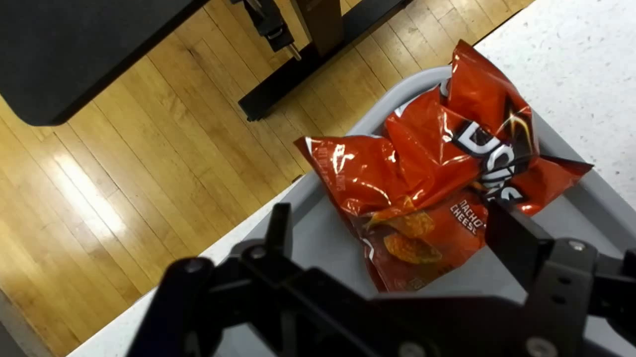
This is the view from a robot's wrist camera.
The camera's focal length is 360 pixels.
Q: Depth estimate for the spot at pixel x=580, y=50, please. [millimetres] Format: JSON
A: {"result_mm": 240}
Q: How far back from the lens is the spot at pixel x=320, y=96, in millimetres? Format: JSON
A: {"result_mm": 1115}
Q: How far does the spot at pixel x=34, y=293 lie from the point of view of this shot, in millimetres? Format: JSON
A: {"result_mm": 1265}
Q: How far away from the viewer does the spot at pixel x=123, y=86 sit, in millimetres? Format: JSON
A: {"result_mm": 1158}
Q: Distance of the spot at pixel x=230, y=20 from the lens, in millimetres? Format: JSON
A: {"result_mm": 1107}
